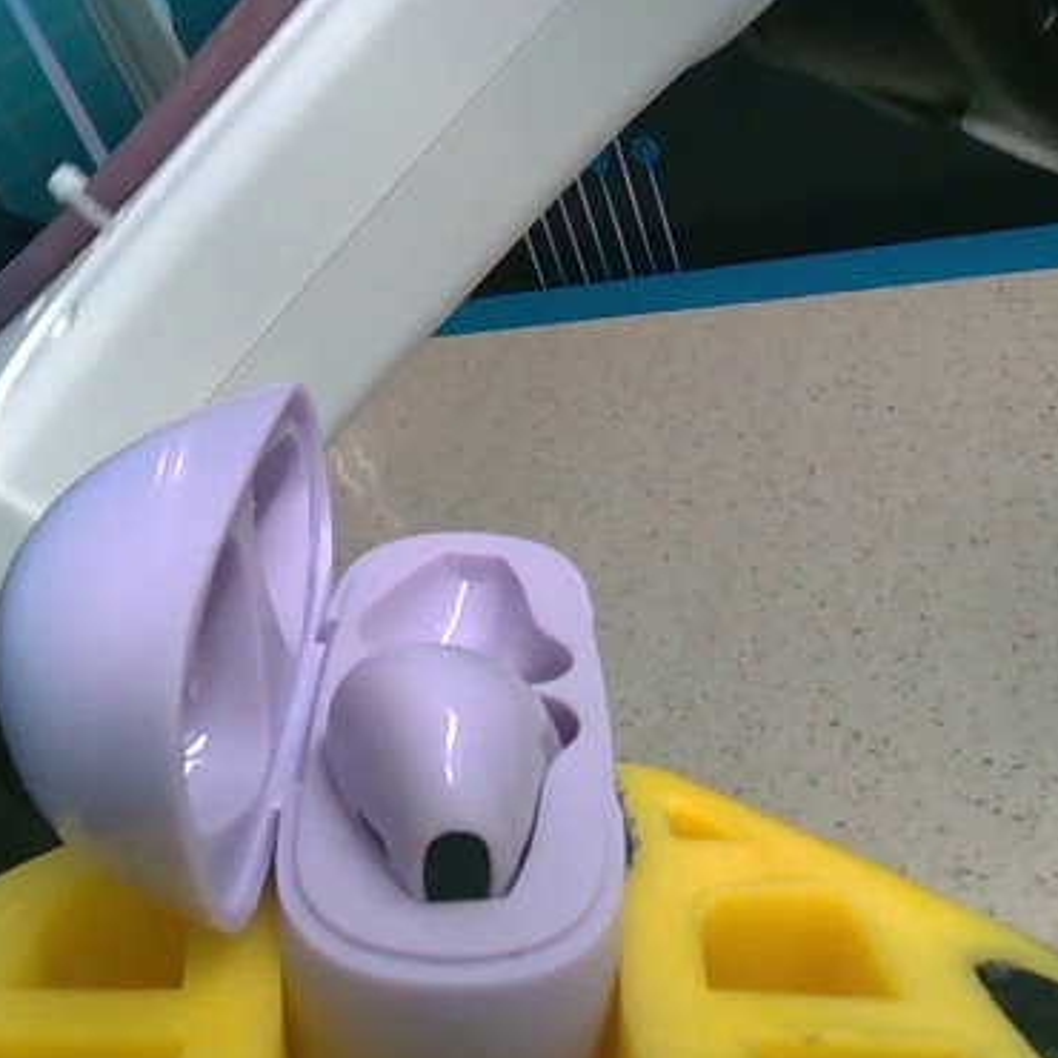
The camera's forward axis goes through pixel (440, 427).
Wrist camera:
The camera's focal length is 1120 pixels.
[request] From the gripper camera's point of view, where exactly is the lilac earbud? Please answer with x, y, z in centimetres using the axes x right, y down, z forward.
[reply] (0.0, 1.7, 5.9)
